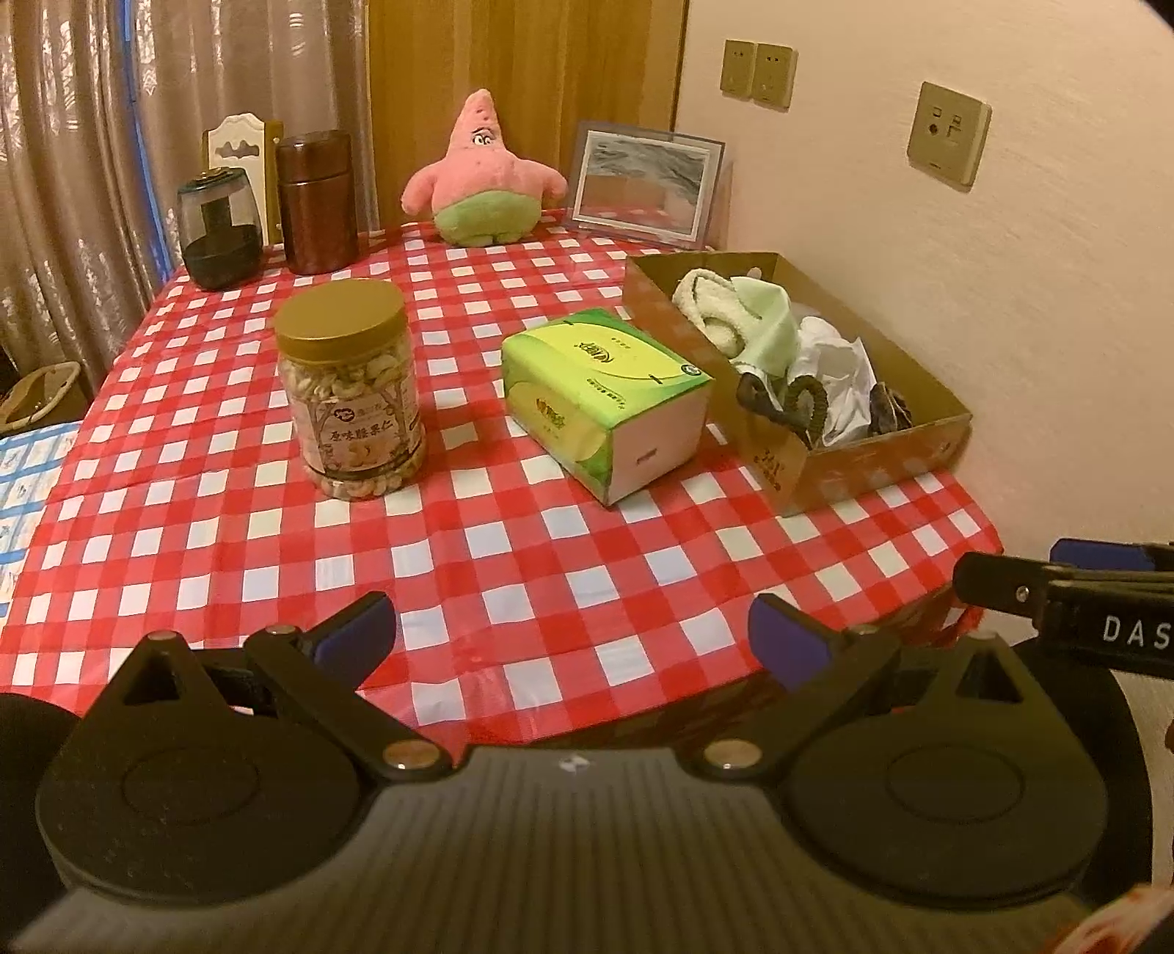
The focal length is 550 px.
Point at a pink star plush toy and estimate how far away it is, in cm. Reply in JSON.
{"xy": [481, 177], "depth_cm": 65.1}
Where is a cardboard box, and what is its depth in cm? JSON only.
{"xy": [881, 459], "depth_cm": 37.7}
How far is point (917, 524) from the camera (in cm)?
38.1
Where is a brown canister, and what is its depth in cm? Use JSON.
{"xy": [318, 202], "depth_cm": 60.6}
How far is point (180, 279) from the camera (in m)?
0.662
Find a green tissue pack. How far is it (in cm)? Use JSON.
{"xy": [606, 401], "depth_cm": 34.0}
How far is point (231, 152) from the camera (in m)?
0.998
